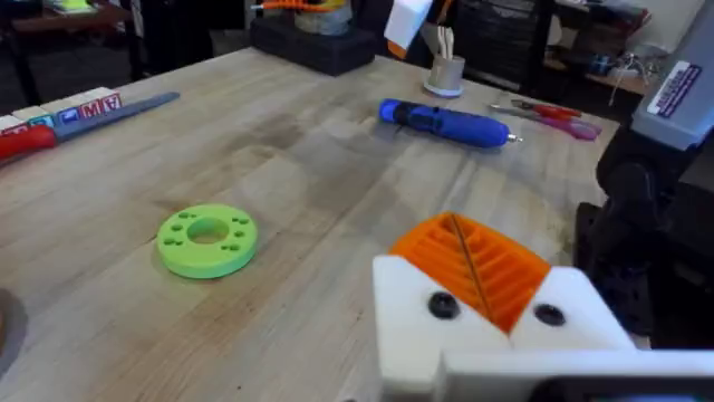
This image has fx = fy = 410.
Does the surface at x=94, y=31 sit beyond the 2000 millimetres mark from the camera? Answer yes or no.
yes
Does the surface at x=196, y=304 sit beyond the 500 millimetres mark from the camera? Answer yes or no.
no
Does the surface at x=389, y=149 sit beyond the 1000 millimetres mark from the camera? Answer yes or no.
no
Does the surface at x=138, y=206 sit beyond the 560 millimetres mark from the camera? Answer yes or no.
no
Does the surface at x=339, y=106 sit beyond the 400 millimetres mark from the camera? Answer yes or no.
yes
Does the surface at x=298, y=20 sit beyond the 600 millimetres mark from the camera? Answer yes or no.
yes
